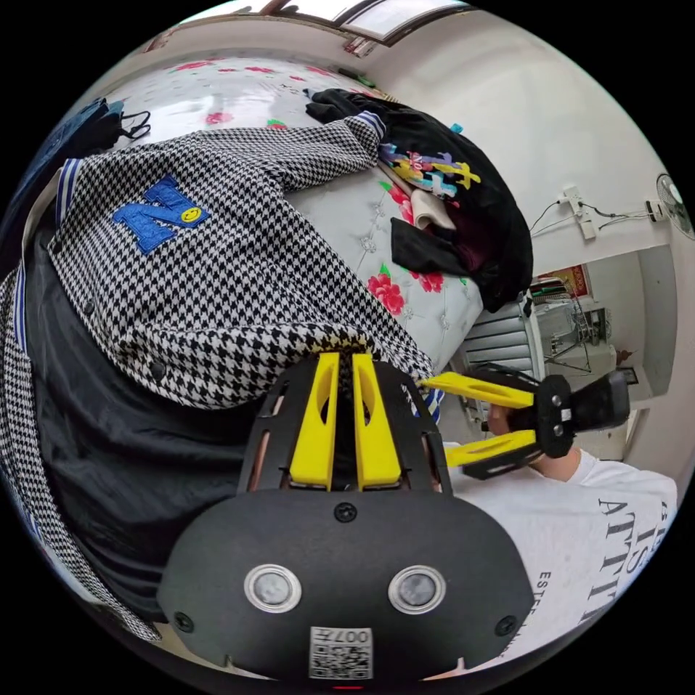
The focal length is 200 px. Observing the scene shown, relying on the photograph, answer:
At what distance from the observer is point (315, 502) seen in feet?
0.153

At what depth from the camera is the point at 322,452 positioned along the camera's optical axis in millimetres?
67

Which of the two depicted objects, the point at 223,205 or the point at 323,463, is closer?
the point at 323,463

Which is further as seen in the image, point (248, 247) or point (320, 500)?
point (248, 247)

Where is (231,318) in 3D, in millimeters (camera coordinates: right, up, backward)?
(-109, 28, -174)

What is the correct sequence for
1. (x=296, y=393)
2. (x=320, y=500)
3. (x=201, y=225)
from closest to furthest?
(x=320, y=500) → (x=296, y=393) → (x=201, y=225)

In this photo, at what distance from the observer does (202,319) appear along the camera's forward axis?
6.25 inches

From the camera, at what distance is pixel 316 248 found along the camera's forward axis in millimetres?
216

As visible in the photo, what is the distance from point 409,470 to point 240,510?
56 millimetres

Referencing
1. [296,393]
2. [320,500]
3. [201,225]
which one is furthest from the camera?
[201,225]

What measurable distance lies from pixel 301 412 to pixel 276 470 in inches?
1.05

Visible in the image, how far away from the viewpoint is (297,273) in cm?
21.5

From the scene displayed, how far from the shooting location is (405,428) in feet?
0.249

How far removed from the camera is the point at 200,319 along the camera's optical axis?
0.516 ft

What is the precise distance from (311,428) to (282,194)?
247 mm

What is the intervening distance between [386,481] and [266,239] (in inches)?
9.13

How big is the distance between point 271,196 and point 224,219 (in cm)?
5.6

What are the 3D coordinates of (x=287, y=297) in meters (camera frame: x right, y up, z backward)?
(-0.062, 0.052, -0.203)

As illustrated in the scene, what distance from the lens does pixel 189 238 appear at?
0.497ft

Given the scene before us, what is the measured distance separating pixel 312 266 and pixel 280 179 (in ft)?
0.417

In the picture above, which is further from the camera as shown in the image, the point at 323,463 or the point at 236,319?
the point at 236,319

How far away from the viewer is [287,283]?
20.8 cm

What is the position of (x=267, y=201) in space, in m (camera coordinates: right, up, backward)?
(-0.087, 0.158, -0.180)
